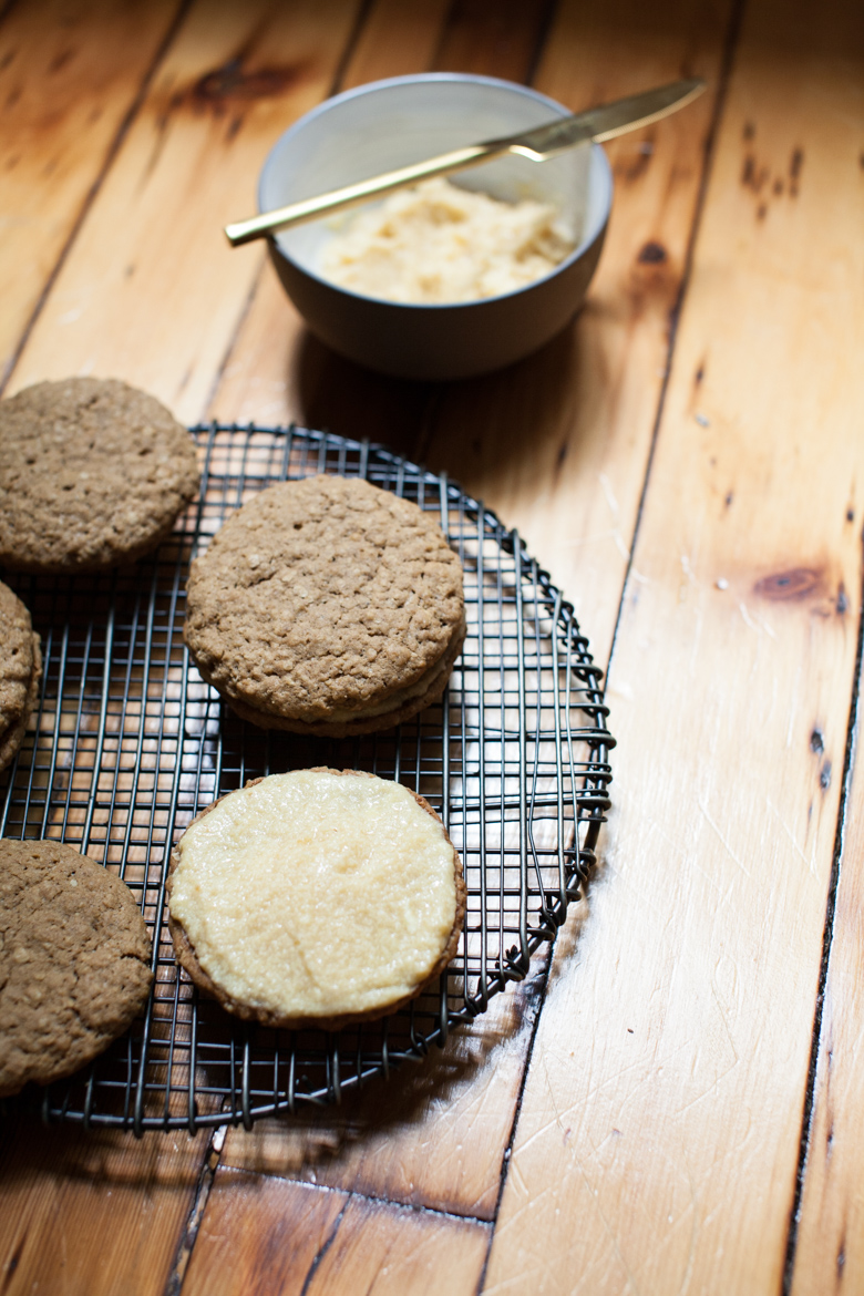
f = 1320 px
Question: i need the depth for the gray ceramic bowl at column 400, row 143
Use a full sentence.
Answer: The gray ceramic bowl at column 400, row 143 is at a depth of 48.0 centimetres.

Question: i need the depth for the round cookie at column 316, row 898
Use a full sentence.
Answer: The round cookie at column 316, row 898 is at a depth of 34.0 centimetres.

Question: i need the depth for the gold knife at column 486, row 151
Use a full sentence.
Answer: The gold knife at column 486, row 151 is at a depth of 44.1 centimetres.

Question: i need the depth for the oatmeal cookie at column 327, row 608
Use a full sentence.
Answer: The oatmeal cookie at column 327, row 608 is at a depth of 37.4 centimetres.

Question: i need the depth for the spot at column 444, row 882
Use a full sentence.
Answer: The spot at column 444, row 882 is at a depth of 34.4 centimetres.

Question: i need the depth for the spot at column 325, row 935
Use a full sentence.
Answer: The spot at column 325, row 935 is at a depth of 33.6 centimetres.

